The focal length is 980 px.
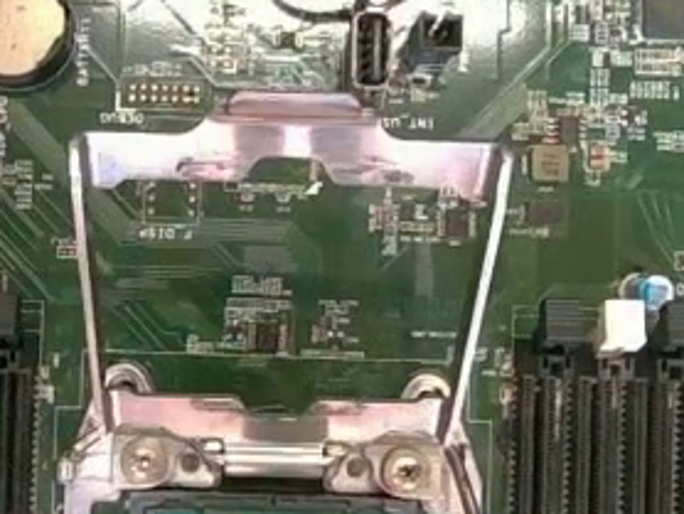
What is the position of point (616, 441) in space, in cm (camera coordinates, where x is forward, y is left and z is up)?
(18.0, -4.9, -3.3)

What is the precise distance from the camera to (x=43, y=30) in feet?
0.567

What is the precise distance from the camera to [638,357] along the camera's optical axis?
0.581 ft

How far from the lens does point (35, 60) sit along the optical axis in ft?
0.565

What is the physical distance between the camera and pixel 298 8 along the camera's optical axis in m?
0.184

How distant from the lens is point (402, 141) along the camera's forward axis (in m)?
0.172

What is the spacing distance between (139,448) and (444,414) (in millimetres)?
55

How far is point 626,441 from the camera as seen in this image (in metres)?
0.180

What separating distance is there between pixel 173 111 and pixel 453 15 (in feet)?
0.174

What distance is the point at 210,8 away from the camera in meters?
0.182

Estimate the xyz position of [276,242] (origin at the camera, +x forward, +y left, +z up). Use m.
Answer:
(0.180, 0.012, 0.003)

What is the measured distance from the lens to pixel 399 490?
173mm

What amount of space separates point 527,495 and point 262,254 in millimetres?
65

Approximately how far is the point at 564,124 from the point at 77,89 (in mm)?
90

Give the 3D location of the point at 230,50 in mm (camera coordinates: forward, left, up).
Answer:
(182, 21, 38)

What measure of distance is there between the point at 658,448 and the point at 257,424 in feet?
0.236

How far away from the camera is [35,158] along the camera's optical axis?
177 mm

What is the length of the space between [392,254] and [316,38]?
43 millimetres
